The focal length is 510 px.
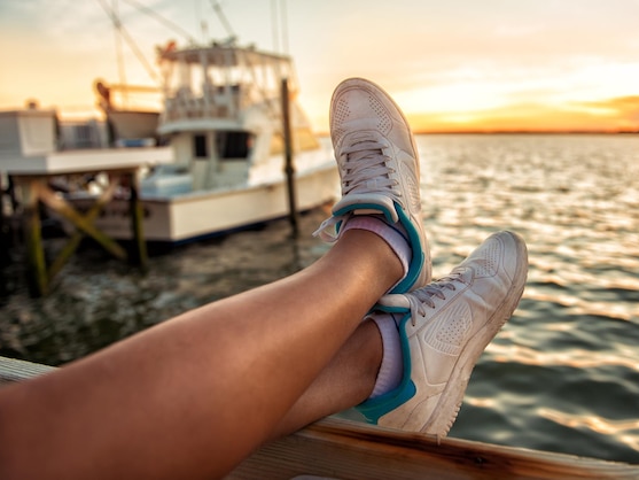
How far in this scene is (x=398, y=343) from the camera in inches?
54.0

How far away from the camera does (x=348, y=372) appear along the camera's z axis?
1261 millimetres

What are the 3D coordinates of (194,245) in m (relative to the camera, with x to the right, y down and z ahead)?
(-2.45, 0.10, 10.07)

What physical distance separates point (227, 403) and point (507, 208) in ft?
42.3

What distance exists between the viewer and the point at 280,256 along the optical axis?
29.8 ft

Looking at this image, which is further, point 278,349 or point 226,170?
point 226,170

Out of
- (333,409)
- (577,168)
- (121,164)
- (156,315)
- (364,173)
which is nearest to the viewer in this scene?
(333,409)

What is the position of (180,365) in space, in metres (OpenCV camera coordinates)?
(-0.21, 0.19, 0.78)

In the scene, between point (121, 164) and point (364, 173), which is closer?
point (364, 173)

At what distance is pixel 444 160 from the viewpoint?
43.6 meters

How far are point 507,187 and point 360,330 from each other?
58.4 ft

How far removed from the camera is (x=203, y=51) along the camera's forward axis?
12.1 metres

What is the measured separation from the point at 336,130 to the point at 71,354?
4556 mm

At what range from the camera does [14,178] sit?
755 cm

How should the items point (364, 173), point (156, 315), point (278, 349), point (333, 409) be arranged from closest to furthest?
point (278, 349)
point (333, 409)
point (364, 173)
point (156, 315)

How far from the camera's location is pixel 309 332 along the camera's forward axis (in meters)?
0.97

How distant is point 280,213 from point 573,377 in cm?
876

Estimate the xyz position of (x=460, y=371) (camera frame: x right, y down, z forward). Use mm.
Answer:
(424, 394, 1522)

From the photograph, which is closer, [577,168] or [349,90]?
[349,90]

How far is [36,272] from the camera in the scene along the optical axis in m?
7.40

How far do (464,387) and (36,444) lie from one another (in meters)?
1.19

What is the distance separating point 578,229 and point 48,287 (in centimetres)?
919

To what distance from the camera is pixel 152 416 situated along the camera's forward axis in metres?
0.73
